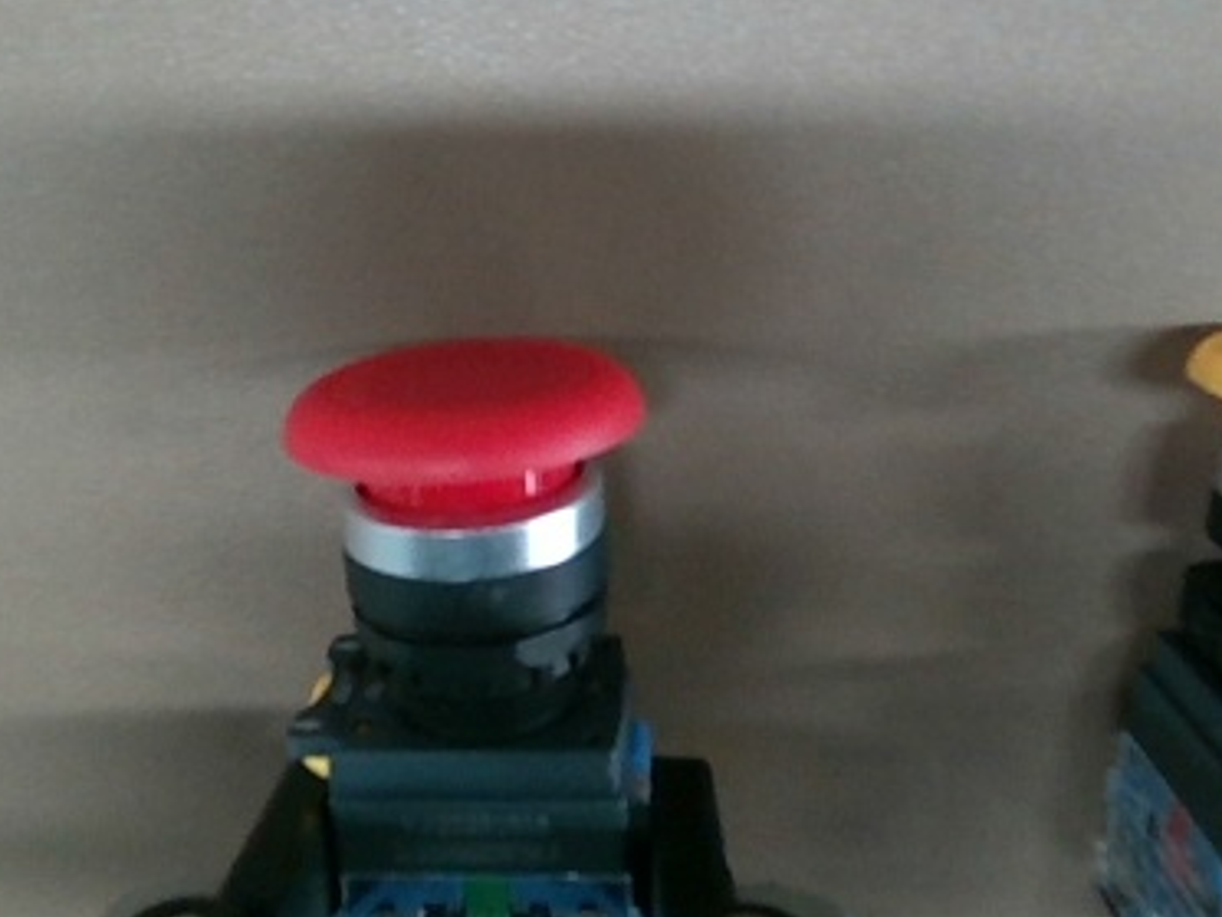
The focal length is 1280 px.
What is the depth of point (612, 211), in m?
0.154
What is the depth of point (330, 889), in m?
0.146
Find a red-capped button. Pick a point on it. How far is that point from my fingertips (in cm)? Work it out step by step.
Where the fingertips would meet: at (505, 836), depth ≈ 16.4 cm
Red-capped button: at (454, 432), depth ≈ 12.6 cm
Ahead = object depth − fingertip depth = 12.6 − 16.4 = -3.8 cm
Right of the fingertips ≈ -0.2 cm
Down from the fingertips ≈ -5.4 cm
Total distance = √(ahead² + right² + down²) = √((-3.8)² + (-0.2)² + (-5.4)²) = 6.6 cm
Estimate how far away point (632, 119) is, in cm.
15.1
